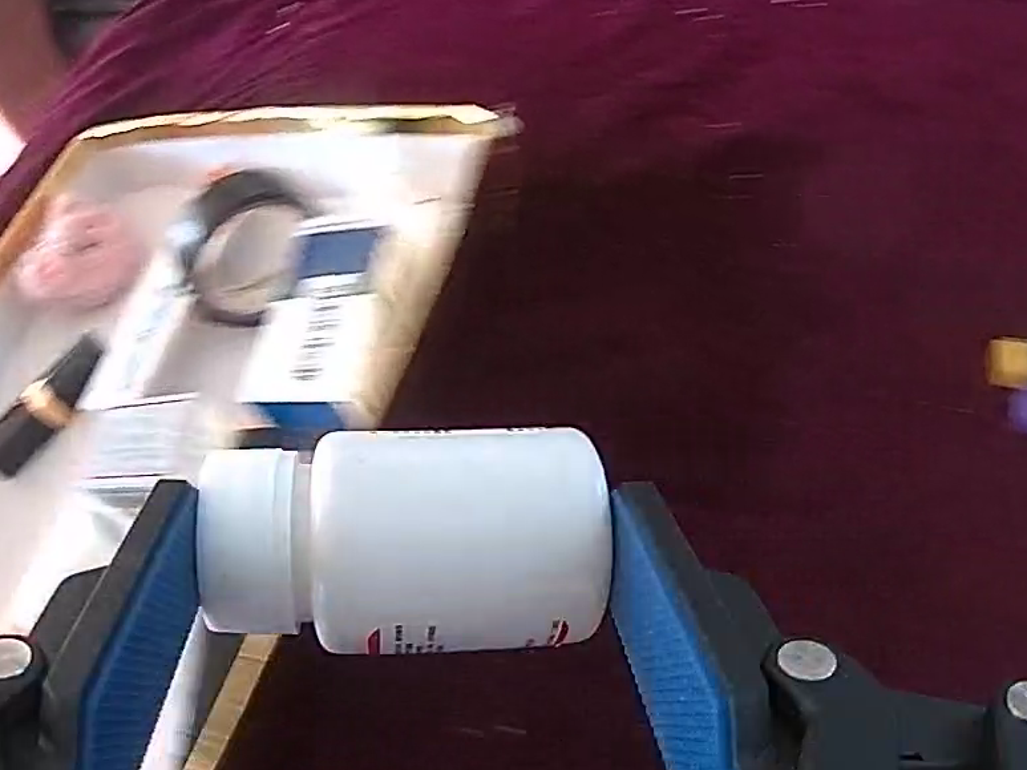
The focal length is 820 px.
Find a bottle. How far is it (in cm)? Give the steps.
Location: (400, 539)
Endpoints: (403, 431), (406, 654)
Span in the image = sqrt((406 - 403)^2 + (654 - 431)^2) = 223 px
Real span ≈ 3.2 cm
Depth = focal length * real span / span in the image = 820 * 3.2 / 223 = 11.8 cm
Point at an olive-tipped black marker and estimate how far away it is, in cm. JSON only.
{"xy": [1021, 365], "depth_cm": 18.3}
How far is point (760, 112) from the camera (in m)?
0.281
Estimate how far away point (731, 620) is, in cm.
8.2
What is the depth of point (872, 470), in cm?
19.3
